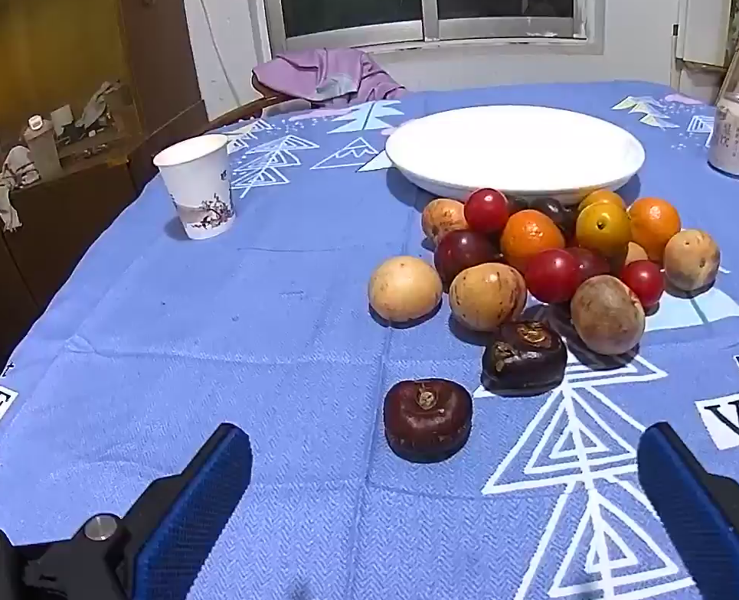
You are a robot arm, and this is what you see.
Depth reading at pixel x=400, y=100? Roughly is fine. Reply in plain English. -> 686mm.
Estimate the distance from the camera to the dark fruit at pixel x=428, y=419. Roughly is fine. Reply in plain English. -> The dark fruit at pixel x=428, y=419 sits about 207mm away.
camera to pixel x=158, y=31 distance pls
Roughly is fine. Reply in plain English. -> Approximately 1133mm.
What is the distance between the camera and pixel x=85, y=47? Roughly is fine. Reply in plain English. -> Roughly 1041mm.
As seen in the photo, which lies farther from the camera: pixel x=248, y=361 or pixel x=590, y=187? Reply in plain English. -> Pixel x=590, y=187 is farther.
